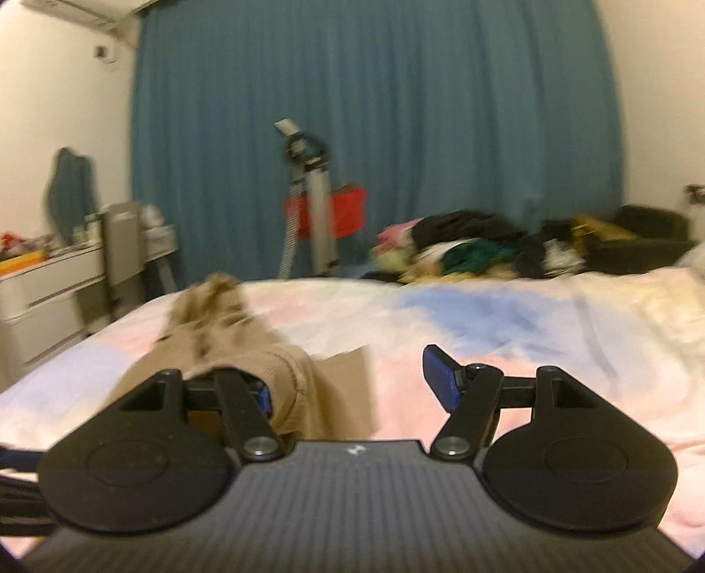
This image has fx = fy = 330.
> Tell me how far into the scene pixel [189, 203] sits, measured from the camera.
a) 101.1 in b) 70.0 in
b
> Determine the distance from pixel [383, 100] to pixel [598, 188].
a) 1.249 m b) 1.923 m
a
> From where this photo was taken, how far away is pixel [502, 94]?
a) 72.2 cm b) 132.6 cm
b
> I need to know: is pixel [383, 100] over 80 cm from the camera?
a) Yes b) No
a
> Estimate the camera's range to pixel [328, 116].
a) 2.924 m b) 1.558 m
b
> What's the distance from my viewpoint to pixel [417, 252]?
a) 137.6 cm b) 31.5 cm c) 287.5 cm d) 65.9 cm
a
